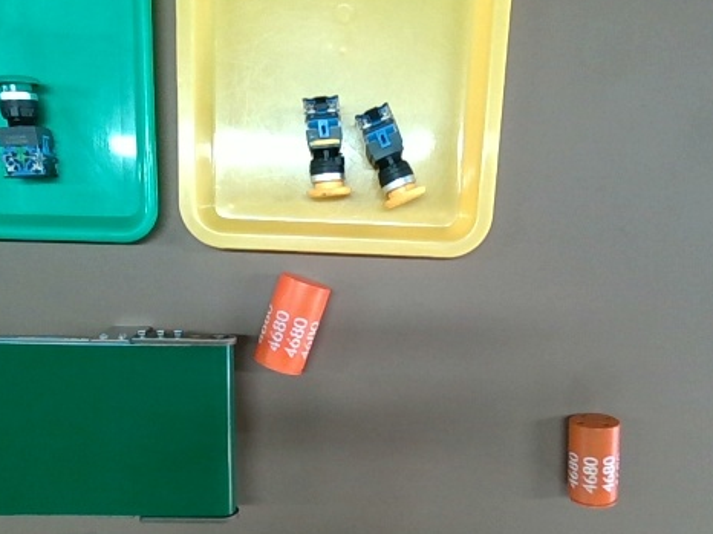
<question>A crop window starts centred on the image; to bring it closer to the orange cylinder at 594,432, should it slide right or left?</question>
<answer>right</answer>
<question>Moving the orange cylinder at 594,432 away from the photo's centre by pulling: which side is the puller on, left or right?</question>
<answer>right</answer>
